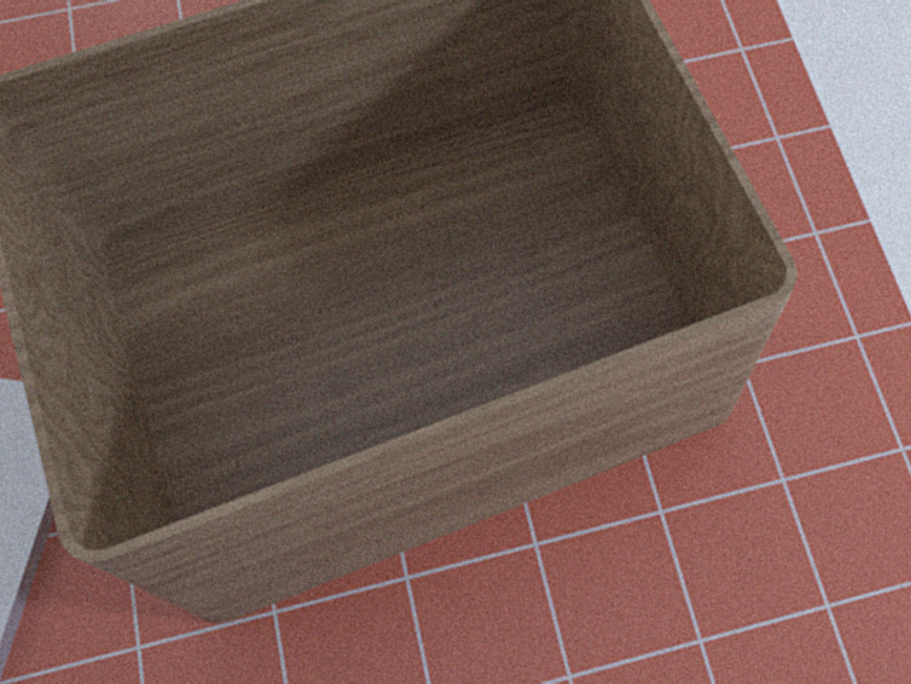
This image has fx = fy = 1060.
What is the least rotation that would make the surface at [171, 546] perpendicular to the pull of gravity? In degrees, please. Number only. 90
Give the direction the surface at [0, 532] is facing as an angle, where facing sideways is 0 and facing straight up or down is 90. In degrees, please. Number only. 90
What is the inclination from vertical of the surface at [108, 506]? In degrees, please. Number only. 0
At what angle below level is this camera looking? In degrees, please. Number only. 67
